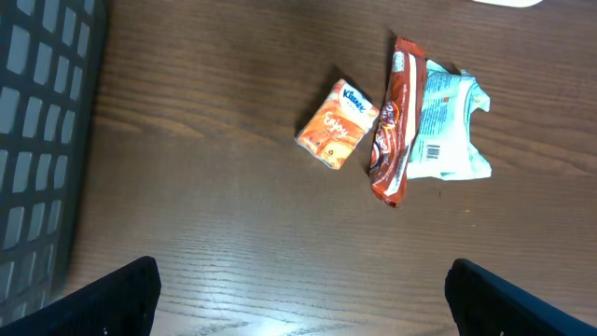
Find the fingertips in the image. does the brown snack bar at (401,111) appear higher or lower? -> The brown snack bar at (401,111) is higher in the image.
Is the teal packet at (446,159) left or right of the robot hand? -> Easy: right.
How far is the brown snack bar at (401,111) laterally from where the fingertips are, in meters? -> Probably 0.099 m to the right.
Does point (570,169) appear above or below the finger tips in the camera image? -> In the camera image, point (570,169) is above the finger tips.
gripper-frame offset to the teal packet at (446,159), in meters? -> The TCP reaches the teal packet at (446,159) after a tool-frame translation of 0.142 m to the right, 0.049 m down and 0.198 m forward.
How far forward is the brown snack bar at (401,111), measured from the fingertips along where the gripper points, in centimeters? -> The brown snack bar at (401,111) is 22.1 cm ahead.
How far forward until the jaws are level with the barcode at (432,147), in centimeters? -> It's 20.5 cm.
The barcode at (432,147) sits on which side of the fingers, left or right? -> It's right for the barcode at (432,147).
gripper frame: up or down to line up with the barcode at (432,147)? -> To aim directly at the barcode at (432,147), the end effector must shift, in its own frame, down.
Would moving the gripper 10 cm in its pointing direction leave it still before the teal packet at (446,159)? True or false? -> True
